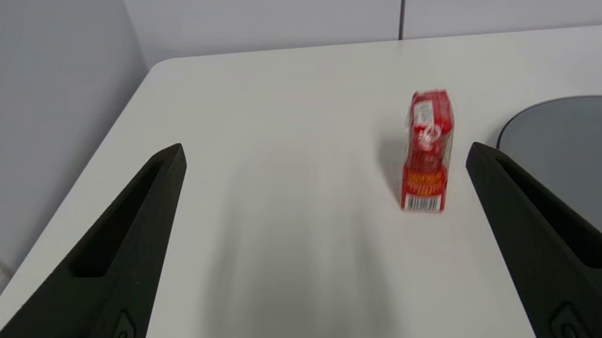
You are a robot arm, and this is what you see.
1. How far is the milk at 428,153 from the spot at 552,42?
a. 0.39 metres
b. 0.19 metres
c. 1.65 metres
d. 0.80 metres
a
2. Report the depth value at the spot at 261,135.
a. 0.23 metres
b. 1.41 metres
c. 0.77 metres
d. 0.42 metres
d
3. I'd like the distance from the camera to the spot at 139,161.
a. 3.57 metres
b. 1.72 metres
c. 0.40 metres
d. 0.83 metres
c
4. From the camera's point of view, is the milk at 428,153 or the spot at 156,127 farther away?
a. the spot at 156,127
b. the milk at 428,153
a
